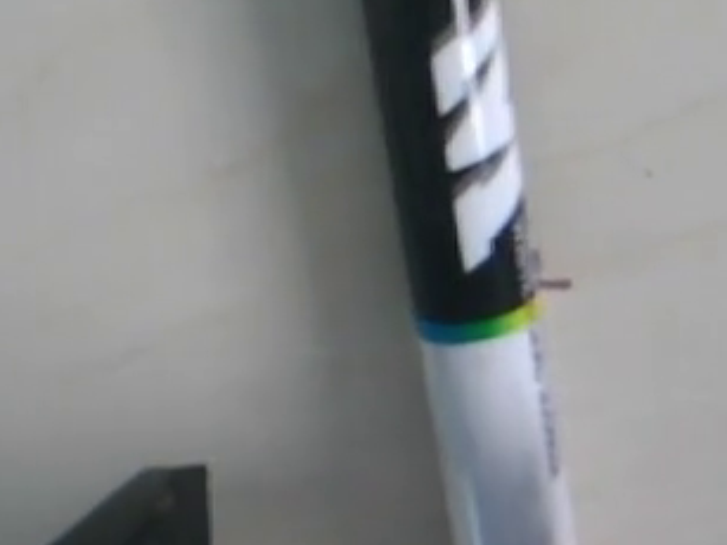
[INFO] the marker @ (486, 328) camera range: 5.1 inches
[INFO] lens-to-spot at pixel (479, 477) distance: 5.4 inches
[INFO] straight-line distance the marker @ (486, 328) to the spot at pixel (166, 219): 1.7 inches
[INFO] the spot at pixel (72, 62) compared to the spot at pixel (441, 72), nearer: the spot at pixel (441, 72)
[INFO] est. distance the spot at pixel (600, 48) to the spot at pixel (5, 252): 3.0 inches
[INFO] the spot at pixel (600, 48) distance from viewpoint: 5.3 inches
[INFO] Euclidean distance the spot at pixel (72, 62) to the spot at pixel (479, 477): 2.7 inches
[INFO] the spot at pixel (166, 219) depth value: 5.8 inches
